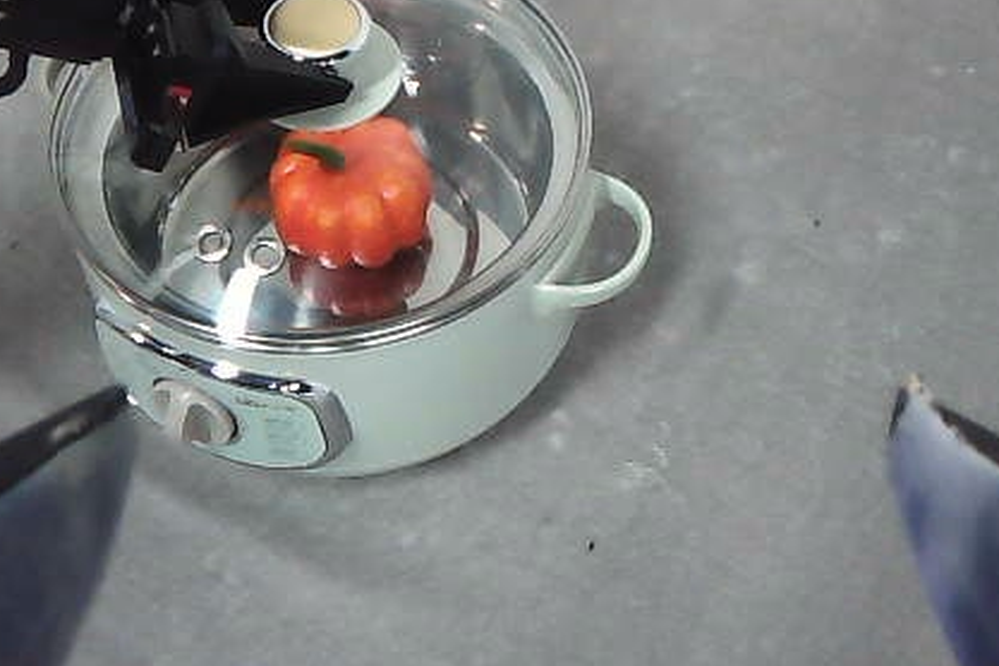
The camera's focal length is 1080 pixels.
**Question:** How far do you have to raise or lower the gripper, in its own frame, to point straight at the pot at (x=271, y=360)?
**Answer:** 139 millimeters down

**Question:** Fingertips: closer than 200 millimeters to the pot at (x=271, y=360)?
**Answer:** No

